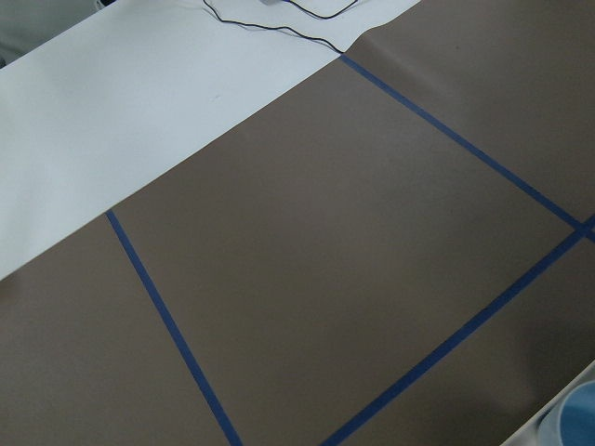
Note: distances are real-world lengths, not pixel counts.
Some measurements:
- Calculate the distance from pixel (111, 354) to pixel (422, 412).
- 326 mm.
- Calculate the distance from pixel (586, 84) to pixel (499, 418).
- 419 mm.
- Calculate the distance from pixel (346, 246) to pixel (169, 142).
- 433 mm.
